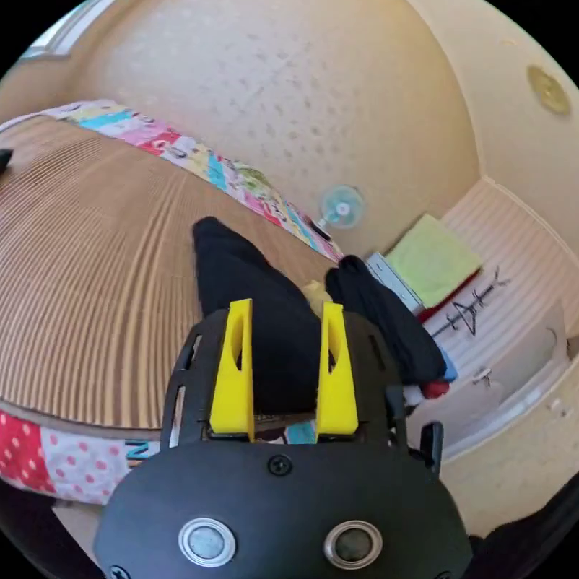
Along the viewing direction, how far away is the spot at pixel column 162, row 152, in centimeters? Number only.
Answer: 74.2
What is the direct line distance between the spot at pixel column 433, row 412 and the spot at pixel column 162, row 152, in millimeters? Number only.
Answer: 3316
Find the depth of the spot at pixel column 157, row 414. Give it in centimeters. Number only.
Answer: 17.4
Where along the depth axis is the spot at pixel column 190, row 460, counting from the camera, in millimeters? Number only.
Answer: 41
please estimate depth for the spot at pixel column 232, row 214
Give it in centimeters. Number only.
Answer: 78.8
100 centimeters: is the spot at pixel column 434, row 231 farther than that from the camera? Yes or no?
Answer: Yes.
